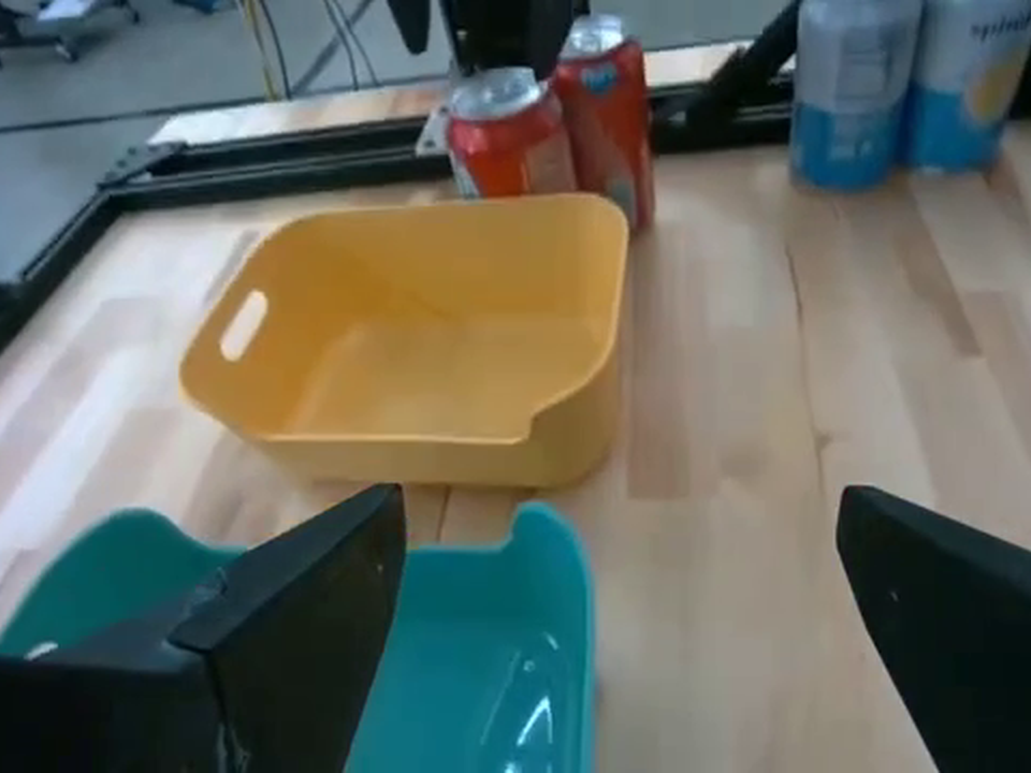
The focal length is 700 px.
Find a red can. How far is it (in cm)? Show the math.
Location: (505, 129)
Edges: (496, 69), (516, 194)
Size in pixels = √((516 − 496)² + (194 − 69)²) = 127 px
Real size ≈ 6.5 cm
Depth = focal length × real size / size in pixels = 700 × 6.5 / 127 = 35.8 cm
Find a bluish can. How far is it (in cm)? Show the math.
Location: (860, 33)
Edges: (796, 88), (903, 96)
Size in pixels = √((903 − 796)² + (96 − 88)²) = 107 px
Real size ≈ 6.3 cm
Depth = focal length × real size / size in pixels = 700 × 6.3 / 107 = 41.2 cm
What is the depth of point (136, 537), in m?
0.267
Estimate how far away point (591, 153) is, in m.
0.412
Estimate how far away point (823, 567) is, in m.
0.289
